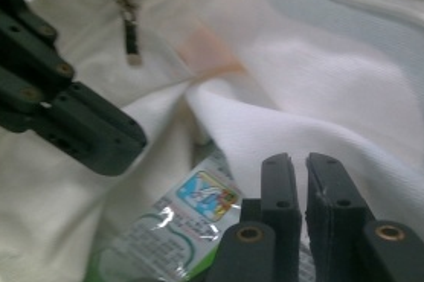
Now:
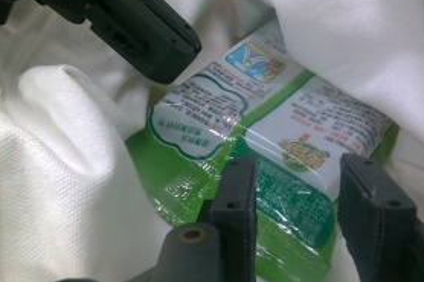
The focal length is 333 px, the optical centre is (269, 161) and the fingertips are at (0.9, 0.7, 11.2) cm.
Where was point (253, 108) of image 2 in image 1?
[201, 258]
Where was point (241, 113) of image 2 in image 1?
[186, 266]
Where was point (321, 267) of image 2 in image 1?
out of view
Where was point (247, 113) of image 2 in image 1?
[193, 266]
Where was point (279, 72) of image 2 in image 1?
[230, 206]
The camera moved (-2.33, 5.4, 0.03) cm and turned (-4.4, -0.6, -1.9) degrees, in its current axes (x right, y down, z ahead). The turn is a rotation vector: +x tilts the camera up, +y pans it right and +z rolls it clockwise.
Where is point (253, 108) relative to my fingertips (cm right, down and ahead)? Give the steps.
Match in image 1: (201, 258)
Lens distortion: small
Without the rotation = (201, 258) rotated by (4.4, 0.6, 1.9) degrees = (203, 228)
Parallax in y = 228 − 108 = 120 px
Pixels from centre = 228 − 161 = 67 px
Depth = (focal length × move down − pixels from centre × move ahead) ÷ parallax = (333 × 5.4 − 67 × 0.03) ÷ 120 = (1798.2 − 2.01) ÷ 120 = 1796.19 ÷ 120 = 15.0 cm
Right of the camera = (x − centre x) × depth ÷ focal length = (253 − 269) × 15.0 ÷ 333 = -0.7 cm
Down from the camera = (y − centre y) × depth ÷ focal length = (108 − 161) × 15.0 ÷ 333 = -2.4 cm
From the fingertips = (right, down, depth) − fingertips = (-0.7, -2.4, 15.0) − (0.9, 0.7, 11.2) = (-1.6, -3.1, 3.8) cm
Between the fingers? no
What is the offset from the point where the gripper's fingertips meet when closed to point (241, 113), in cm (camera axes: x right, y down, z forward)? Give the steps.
Match in image 1: (186, 266)
Lens distortion: small
Without the rotation = (186, 266) rotated by (4.4, 0.6, 1.9) degrees = (188, 236)
Parallax in y = 236 − 113 = 123 px
Pixels from centre = 236 − 161 = 75 px
Depth = (focal length × move down − pixels from centre × move ahead) ÷ parallax = (333 × 5.4 − 75 × 0.03) ÷ 123 = (1798.2 − 2.25) ÷ 123 = 1795.95 ÷ 123 = 14.6 cm
Right of the camera = (x − centre x) × depth ÷ focal length = (241 − 269) × 14.6 ÷ 333 = -1.2 cm
Down from the camera = (y − centre y) × depth ÷ focal length = (113 − 161) × 14.6 ÷ 333 = -2.1 cm
From the fingertips = (right, down, depth) − fingertips = (-1.2, -2.1, 14.6) − (0.9, 0.7, 11.2) = (-2.1, -2.8, 3.4) cm
Between the fingers? no
